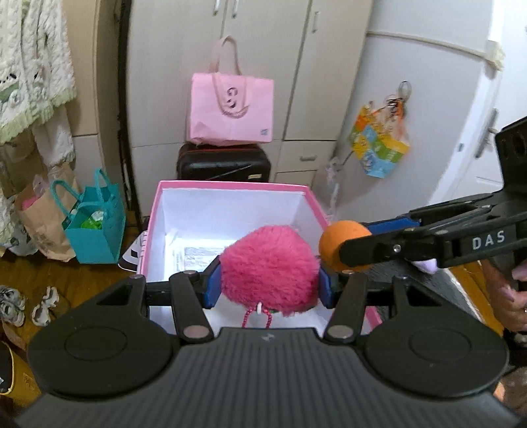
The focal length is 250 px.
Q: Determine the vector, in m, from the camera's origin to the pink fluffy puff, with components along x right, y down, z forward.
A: (0.001, 0.033, 0.125)
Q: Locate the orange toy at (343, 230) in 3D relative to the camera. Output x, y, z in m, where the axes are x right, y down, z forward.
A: (0.052, 0.019, 0.162)
